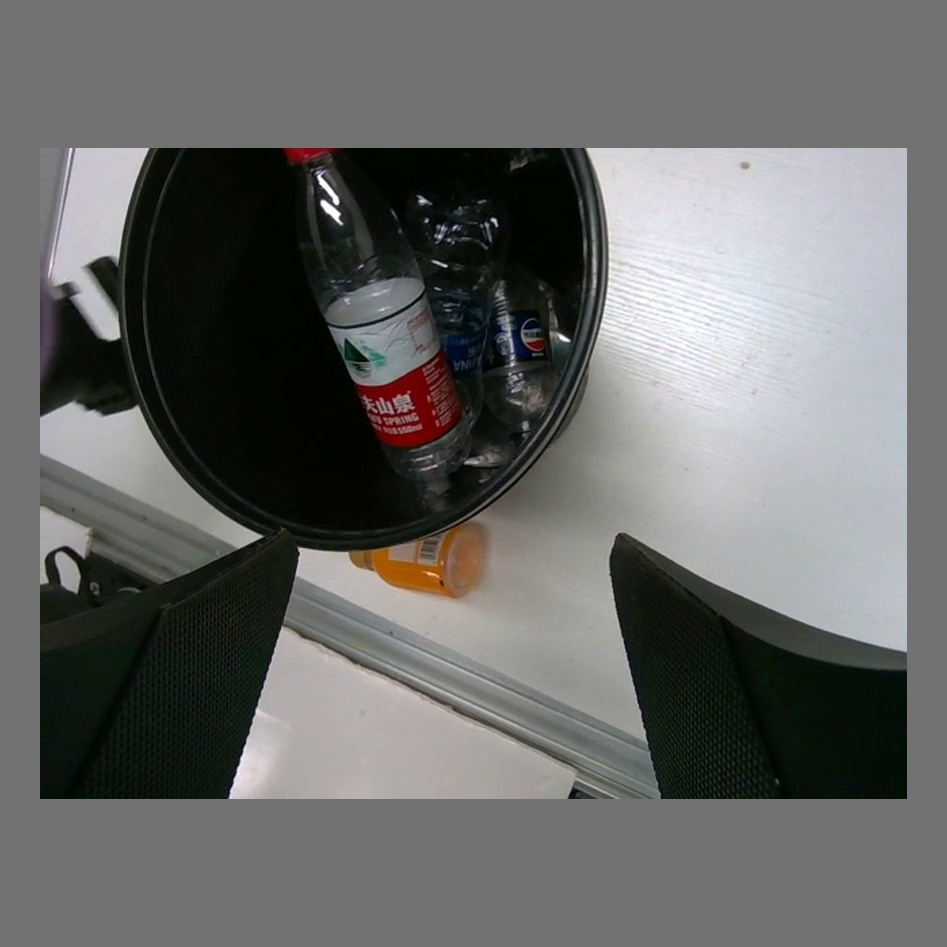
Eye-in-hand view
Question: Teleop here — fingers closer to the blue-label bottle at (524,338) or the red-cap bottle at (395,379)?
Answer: the red-cap bottle

